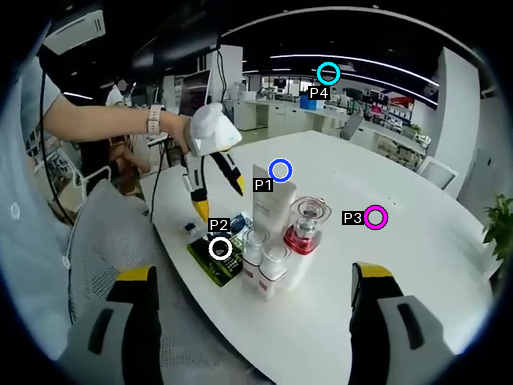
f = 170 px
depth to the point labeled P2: 12 inches
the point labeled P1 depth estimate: 23 inches
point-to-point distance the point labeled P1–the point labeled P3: 14 inches
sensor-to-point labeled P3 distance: 15 inches
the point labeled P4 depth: 165 inches
